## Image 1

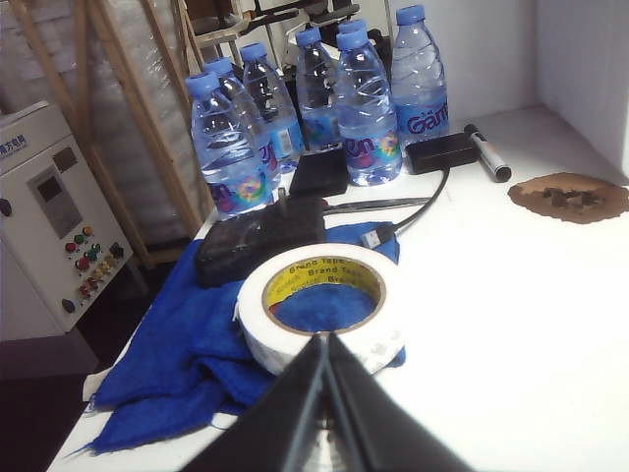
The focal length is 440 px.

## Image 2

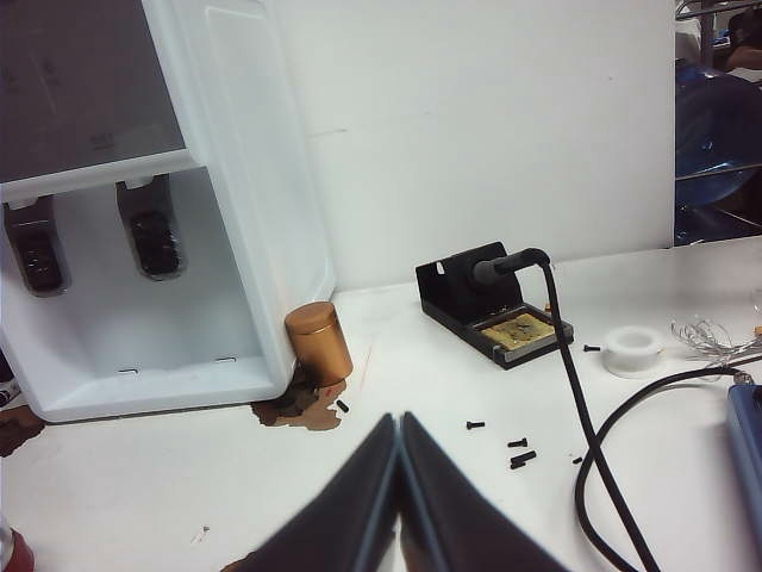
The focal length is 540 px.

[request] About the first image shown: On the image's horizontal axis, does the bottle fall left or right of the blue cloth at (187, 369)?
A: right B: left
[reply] A
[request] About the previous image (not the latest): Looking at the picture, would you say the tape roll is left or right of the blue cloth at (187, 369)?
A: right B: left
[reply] A
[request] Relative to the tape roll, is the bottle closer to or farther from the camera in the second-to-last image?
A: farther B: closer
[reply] A
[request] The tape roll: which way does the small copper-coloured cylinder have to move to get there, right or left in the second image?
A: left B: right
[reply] B
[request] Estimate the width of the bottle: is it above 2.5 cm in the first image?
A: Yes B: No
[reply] A
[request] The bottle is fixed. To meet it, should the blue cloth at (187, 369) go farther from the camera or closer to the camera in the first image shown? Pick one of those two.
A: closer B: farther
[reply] B
